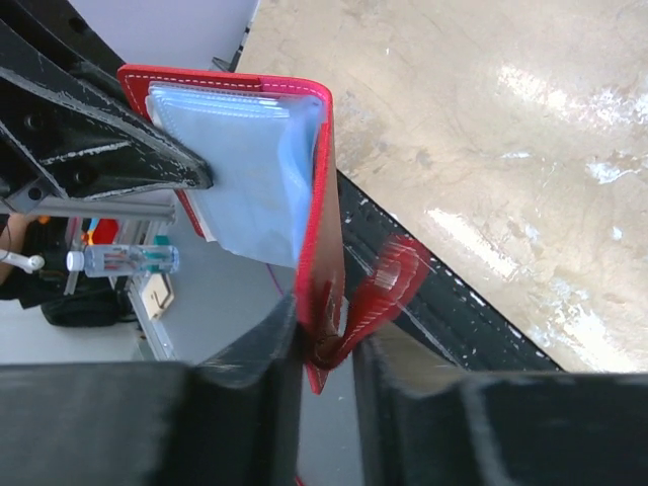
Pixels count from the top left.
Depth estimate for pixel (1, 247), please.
1.269 meters
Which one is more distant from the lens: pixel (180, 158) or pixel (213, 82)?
pixel (180, 158)
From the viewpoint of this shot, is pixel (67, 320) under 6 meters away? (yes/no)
yes
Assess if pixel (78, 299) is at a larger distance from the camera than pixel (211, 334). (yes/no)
yes
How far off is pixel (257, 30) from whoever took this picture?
0.606 meters
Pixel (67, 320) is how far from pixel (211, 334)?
2.378 meters
